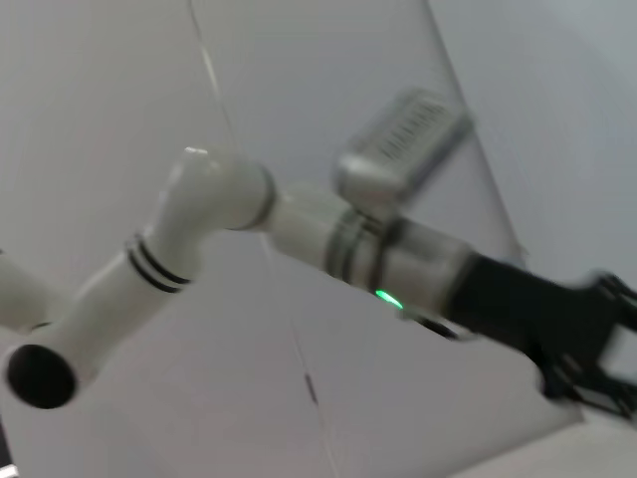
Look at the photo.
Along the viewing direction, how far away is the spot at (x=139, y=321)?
I'd say 20.9 in.
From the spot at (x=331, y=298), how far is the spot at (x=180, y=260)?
That's roughly 17.1 in.
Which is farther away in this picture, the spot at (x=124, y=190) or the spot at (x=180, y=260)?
Looks like the spot at (x=124, y=190).
